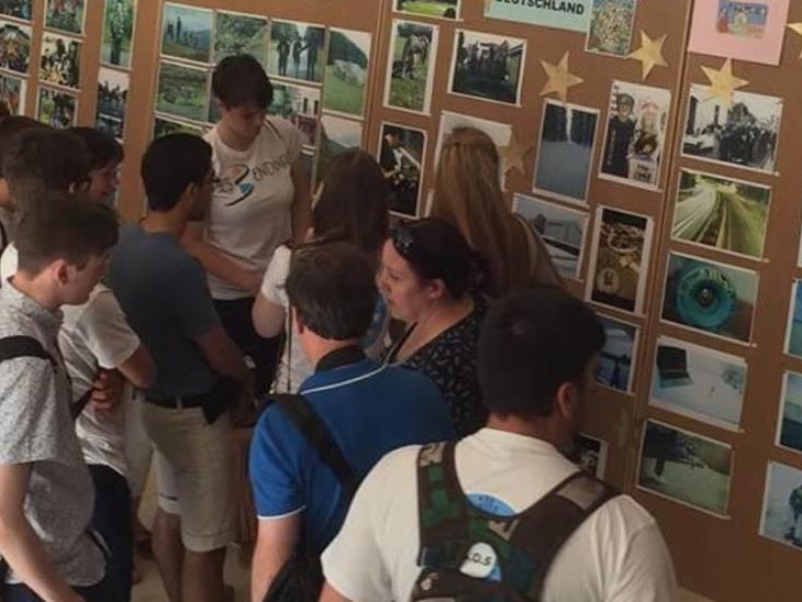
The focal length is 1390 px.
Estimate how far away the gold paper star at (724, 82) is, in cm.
349.4
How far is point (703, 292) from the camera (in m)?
3.654
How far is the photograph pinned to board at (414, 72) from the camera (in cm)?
408.6
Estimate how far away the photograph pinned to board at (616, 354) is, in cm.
388.1
